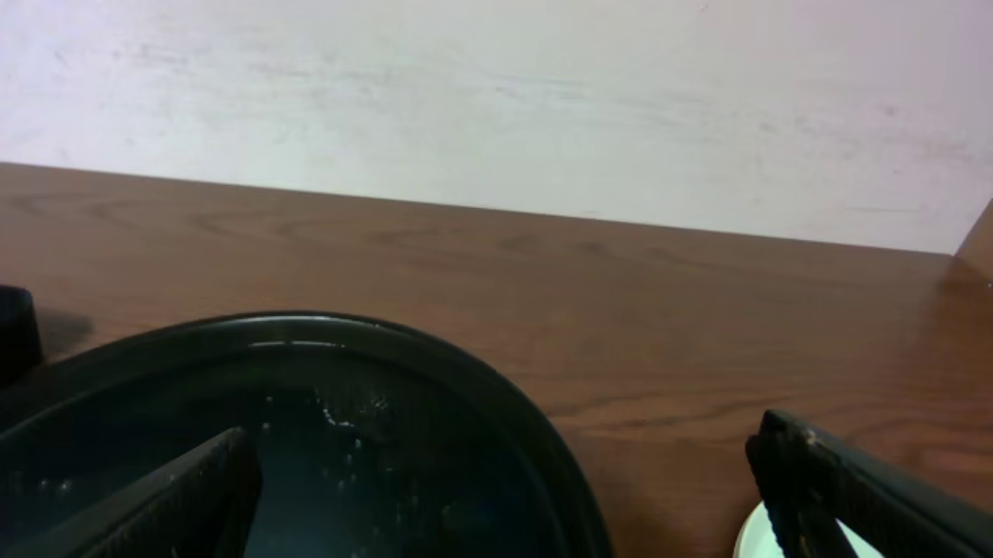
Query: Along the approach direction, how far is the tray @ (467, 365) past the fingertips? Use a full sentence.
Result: Along the tool axis, the tray @ (467, 365) sits beyond the tool tip by 21.2 cm.
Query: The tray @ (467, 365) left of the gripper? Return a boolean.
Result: True
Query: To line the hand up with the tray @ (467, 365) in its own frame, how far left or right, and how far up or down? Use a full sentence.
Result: The alignment correction needed for the tray @ (467, 365) in gripper coordinates is 1.8 cm left and 12.4 cm down.
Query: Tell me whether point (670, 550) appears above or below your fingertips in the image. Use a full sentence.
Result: Point (670, 550) appears below the fingertips in the image.
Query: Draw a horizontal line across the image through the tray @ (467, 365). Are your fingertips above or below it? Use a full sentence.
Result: In the image, the fingertips are below the tray @ (467, 365).
